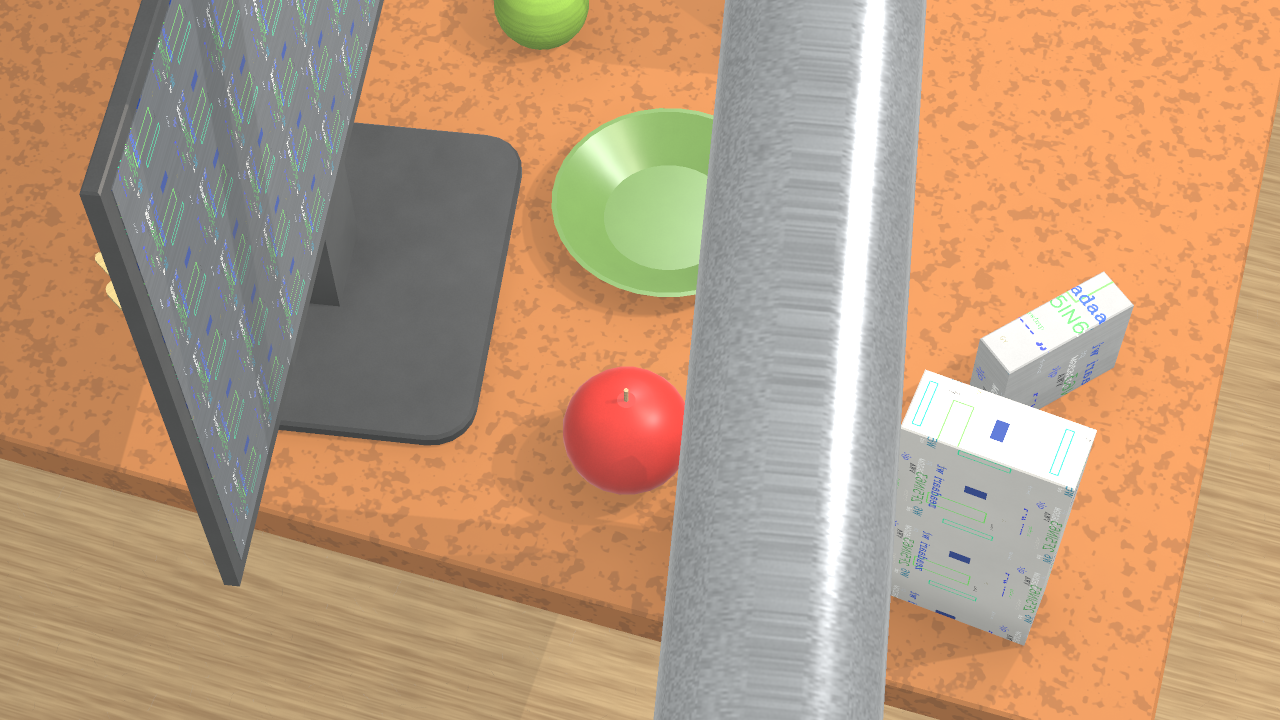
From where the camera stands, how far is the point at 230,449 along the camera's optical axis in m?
1.051

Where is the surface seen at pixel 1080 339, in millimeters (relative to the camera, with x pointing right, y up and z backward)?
(244, 11, -1235)

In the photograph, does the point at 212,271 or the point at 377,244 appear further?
the point at 377,244

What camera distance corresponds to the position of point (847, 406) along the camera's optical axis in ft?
1.581

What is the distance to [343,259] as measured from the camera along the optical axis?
1308 millimetres

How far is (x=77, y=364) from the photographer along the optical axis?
1.303 m

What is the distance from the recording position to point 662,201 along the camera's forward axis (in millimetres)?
1357

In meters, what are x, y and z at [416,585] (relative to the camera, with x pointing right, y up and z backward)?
(-0.215, -0.217, -2.145)

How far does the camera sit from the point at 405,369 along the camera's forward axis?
1287 mm

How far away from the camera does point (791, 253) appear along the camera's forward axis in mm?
493

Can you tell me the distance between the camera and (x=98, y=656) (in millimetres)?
2108

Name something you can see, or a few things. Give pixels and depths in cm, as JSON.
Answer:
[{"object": "plate", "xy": [637, 200], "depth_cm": 135.8}]

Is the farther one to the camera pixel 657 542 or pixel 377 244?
pixel 377 244

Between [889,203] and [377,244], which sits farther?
[377,244]

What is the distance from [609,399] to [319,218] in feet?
0.602

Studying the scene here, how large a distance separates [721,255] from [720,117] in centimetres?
3.9

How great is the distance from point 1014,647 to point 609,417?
0.251 meters

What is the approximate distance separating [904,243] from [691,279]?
2.654 feet
